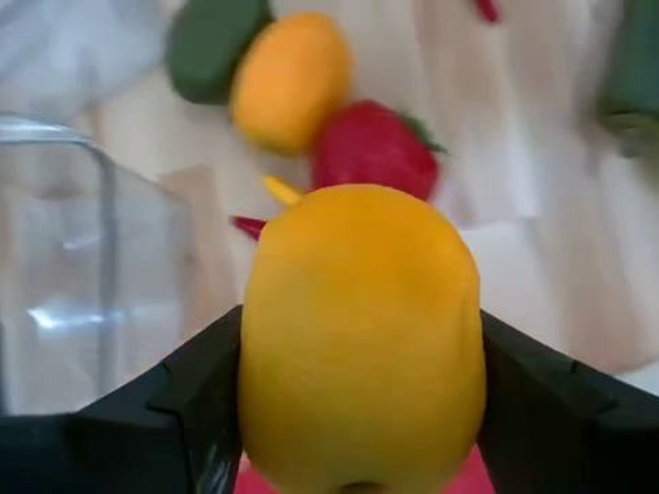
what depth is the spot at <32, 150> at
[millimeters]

305 mm

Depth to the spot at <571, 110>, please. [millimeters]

251 mm

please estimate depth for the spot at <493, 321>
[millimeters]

95 mm

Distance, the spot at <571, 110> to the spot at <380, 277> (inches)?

8.9 in

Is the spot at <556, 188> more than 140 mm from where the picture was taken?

yep

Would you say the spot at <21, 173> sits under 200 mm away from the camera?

nope

